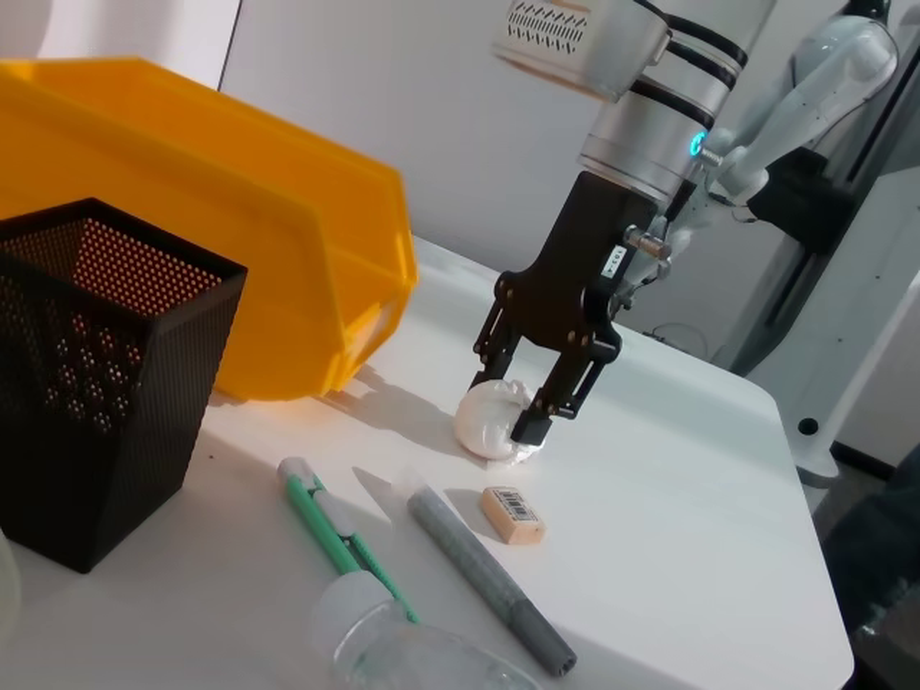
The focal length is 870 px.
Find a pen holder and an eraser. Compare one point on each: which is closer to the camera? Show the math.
Pen holder: pixel (117, 309), depth ~ 28.7 cm
Eraser: pixel (519, 525), depth ~ 43.9 cm
Comparison: 28.7 < 43.9
Closer: pen holder
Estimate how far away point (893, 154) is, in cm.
186.7
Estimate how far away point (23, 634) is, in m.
0.295
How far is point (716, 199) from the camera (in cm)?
188.0
